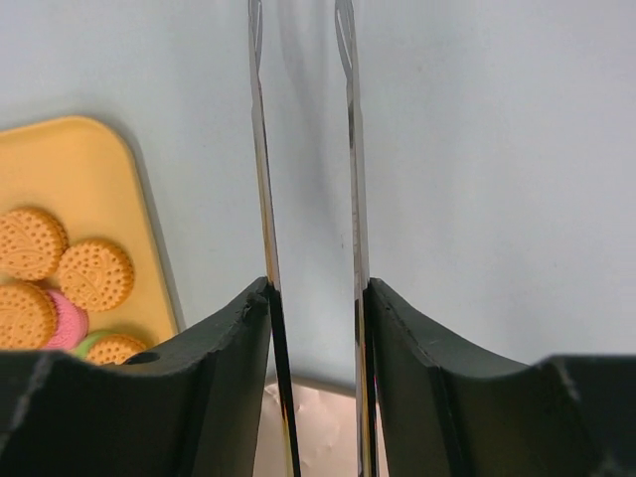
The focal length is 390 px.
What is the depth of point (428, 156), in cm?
23.1
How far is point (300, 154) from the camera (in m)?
0.237
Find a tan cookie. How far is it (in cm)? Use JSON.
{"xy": [34, 242], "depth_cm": 24.6}
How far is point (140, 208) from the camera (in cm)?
24.4
